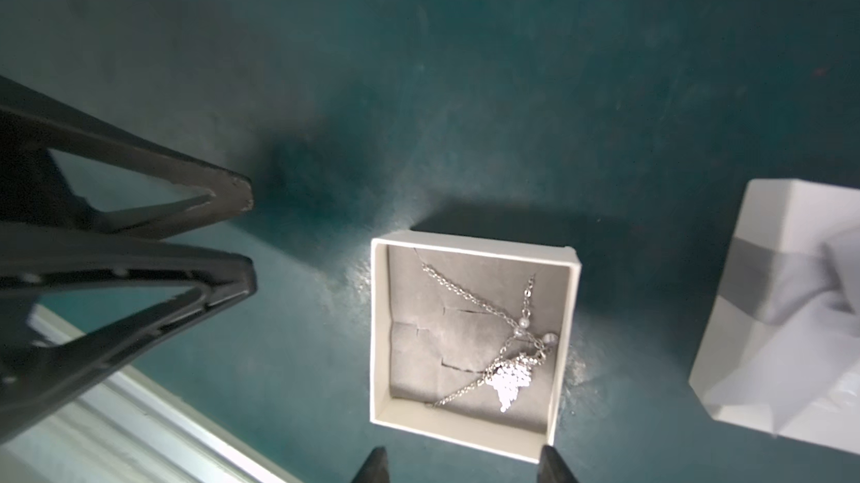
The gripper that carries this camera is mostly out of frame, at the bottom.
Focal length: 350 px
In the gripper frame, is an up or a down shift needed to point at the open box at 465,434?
down
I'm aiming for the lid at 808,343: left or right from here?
right
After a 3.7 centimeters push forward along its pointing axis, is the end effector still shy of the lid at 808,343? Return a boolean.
false
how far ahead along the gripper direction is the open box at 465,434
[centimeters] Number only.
4
